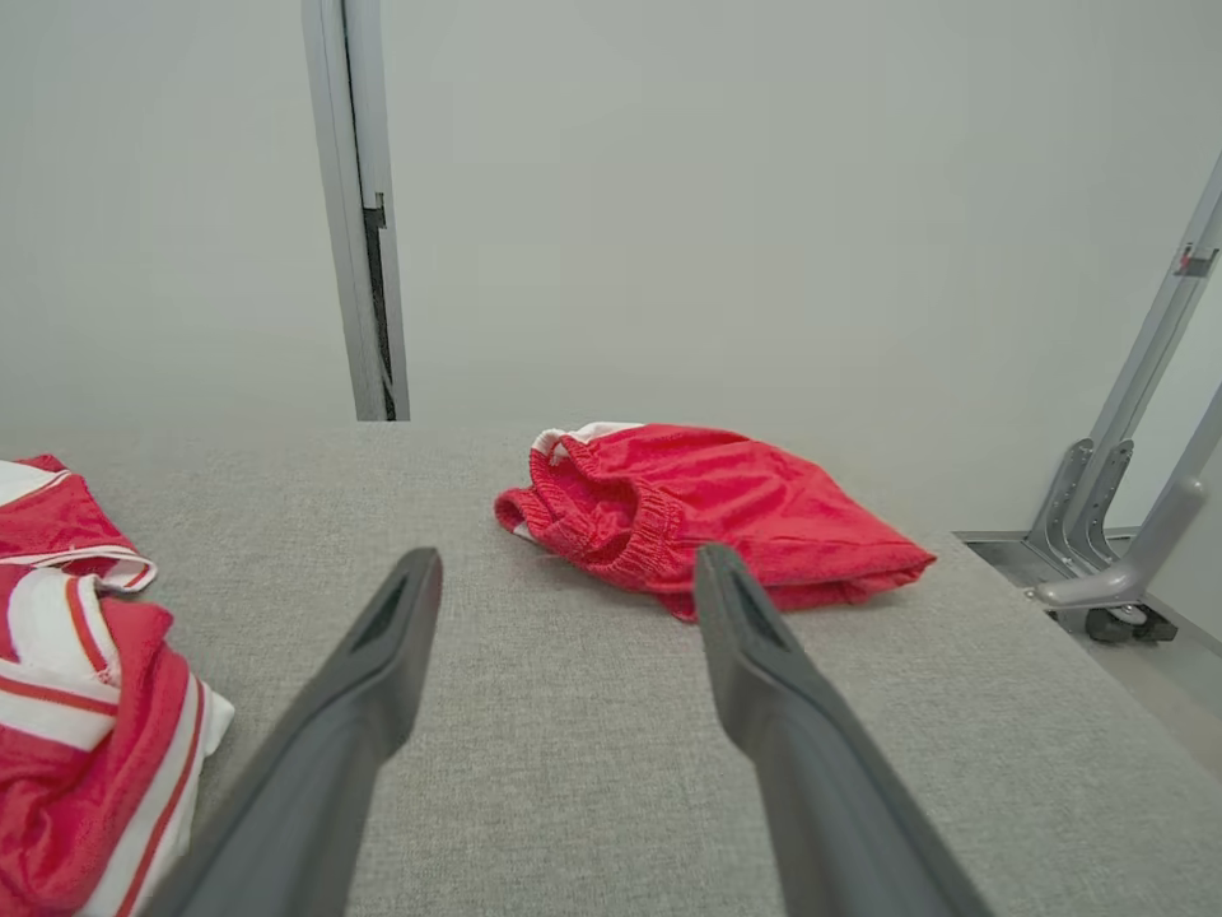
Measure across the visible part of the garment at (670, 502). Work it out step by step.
True span ~ 18.0 cm
Opposite edges: (540, 435), (862, 601)
Apparent span = sqrt((862 - 540)**2 + (601 - 435)**2) = 362 px
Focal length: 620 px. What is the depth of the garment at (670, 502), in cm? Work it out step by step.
Depth = focal length * true span / apparent span = 620 * 18.0 / 362 = 30.8 cm
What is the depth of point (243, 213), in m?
0.53
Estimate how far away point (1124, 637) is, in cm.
85.6
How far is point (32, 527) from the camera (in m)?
0.26
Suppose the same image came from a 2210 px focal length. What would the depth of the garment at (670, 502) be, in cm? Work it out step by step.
Depth = focal length * true span / apparent span = 2210 * 18.0 / 362 = 109.9 cm
